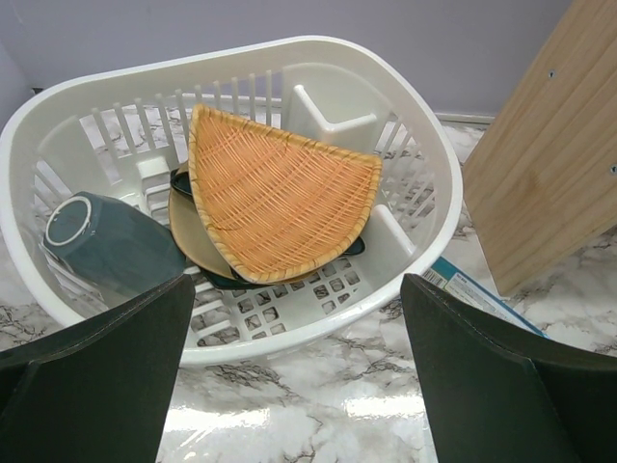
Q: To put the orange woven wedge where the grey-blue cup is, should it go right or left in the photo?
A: left
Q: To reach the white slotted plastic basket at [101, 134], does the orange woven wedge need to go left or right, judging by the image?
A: left
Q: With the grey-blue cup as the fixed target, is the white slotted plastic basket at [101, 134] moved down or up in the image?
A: down
